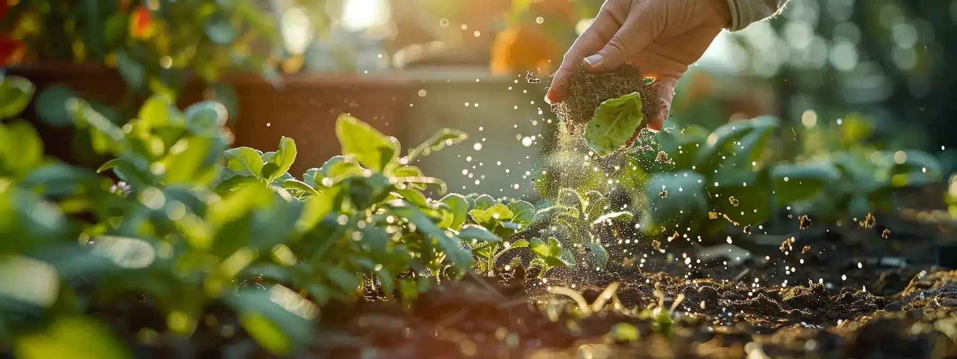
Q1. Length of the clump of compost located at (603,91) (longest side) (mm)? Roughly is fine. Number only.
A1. 86

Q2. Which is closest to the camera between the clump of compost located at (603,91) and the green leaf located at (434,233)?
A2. green leaf

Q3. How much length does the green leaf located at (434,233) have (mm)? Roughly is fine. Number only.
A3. 56

